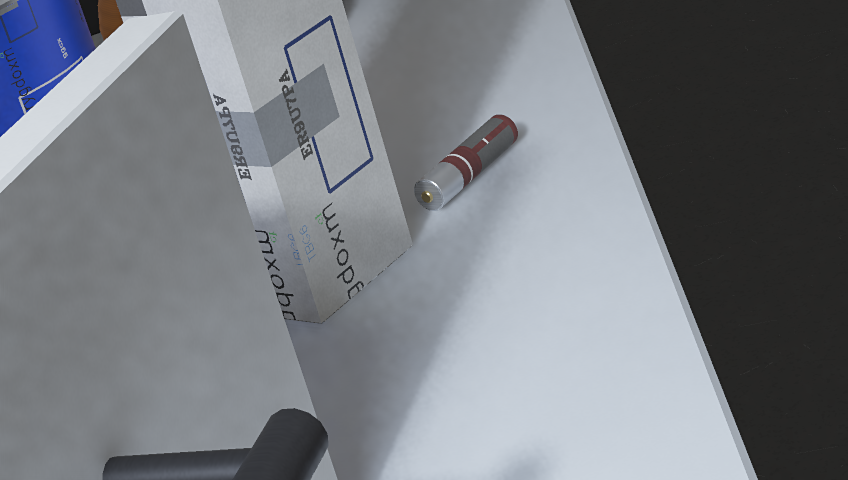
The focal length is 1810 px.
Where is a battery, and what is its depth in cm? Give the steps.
Pixel: (465, 162)
Opposite edges: (454, 149), (477, 175)
Size in the image = √((477 − 454)² + (175 − 149)²) = 35 px
Physical size ≈ 1.0 cm
Distance from the camera = focal length × physical size / size in the image = 1810 × 1.0 / 35 = 51.7 cm
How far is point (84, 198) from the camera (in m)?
0.301
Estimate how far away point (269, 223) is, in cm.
47.4
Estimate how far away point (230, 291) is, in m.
0.347
